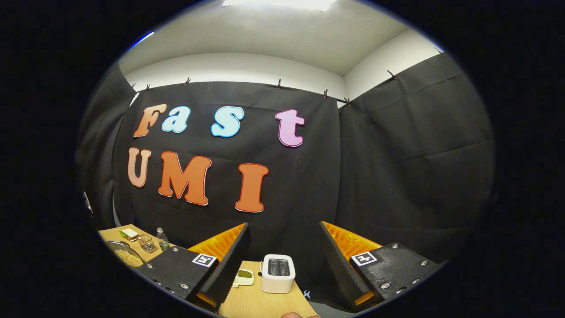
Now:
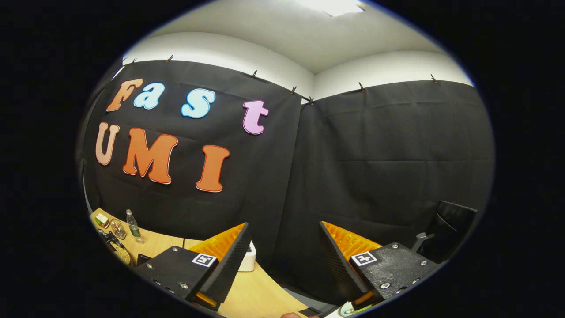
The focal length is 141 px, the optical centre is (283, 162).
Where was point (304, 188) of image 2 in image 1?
[357, 201]
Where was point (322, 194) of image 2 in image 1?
[379, 206]
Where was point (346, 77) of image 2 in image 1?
[374, 71]
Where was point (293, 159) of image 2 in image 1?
[342, 169]
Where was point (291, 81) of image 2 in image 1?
[321, 86]
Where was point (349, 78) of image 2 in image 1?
[377, 71]
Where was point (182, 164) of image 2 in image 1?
[219, 185]
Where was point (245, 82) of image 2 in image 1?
[271, 93]
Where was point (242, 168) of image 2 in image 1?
[285, 185]
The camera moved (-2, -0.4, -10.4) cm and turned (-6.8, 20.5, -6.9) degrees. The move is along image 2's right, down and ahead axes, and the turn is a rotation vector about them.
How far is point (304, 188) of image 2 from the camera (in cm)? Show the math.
Match in image 1: (357, 201)
Lens distortion: too large to triangulate
Estimated depth ≈ 91.5 cm
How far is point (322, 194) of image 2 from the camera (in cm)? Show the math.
Match in image 1: (379, 206)
Lens distortion: too large to triangulate
Estimated depth ≈ 80.4 cm
